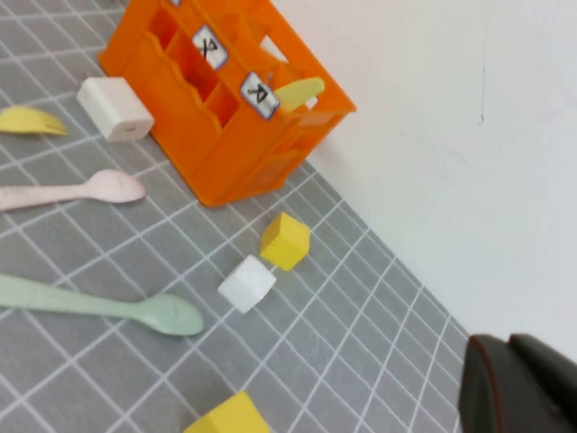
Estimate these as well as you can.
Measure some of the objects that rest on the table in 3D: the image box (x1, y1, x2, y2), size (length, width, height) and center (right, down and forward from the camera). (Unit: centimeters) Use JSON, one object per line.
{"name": "white cube", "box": [218, 255, 276, 314], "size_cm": [3.3, 2.9, 3.0], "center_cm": [-3.7, 6.0, 46.5]}

